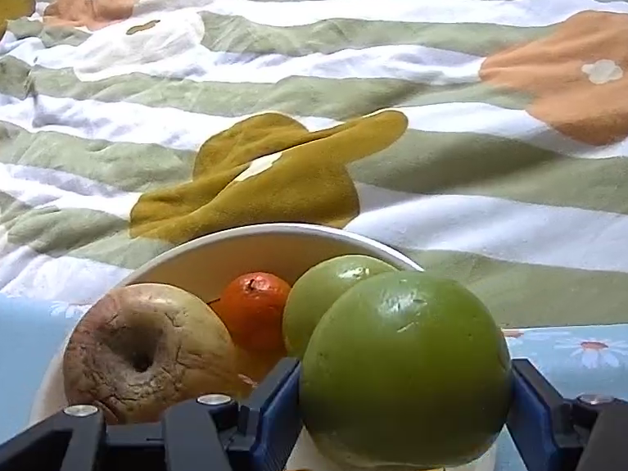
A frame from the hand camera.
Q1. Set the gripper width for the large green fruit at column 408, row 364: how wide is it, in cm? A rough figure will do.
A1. 4 centimetres

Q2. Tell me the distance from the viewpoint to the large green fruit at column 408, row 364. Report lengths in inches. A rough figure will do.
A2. 5 inches

